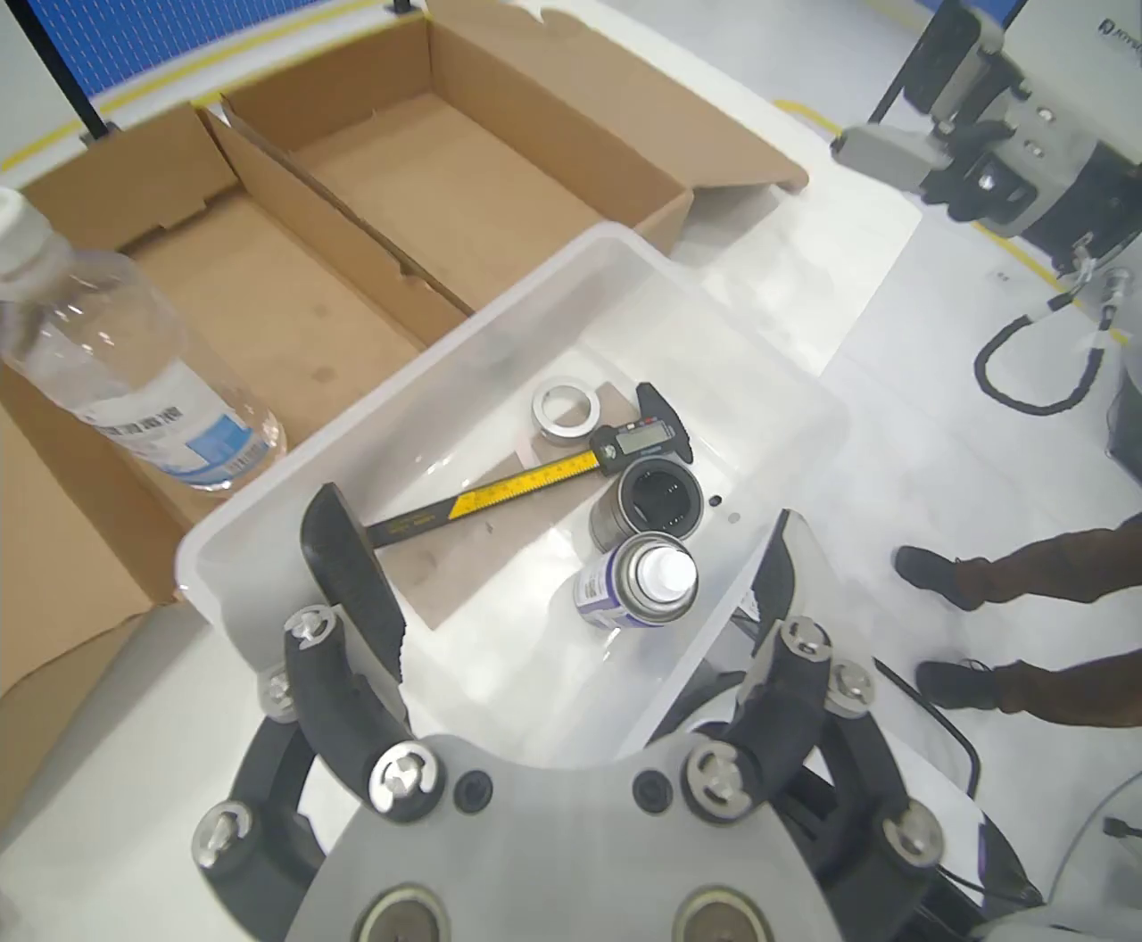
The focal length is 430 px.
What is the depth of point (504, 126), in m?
0.40
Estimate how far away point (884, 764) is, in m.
0.07
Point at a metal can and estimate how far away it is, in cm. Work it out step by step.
Location: (644, 583)
Endpoints: (612, 549), (660, 623)
Span in pixels = sqrt((660 - 612)^2 + (623 - 549)^2) = 88 px
Real span: about 3.8 cm
Distance from the camera = focal length * real span / span in pixels = 430 * 3.8 / 88 = 18.6 cm
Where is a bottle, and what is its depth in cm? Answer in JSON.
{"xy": [93, 334], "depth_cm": 14.7}
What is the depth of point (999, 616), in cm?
109.3
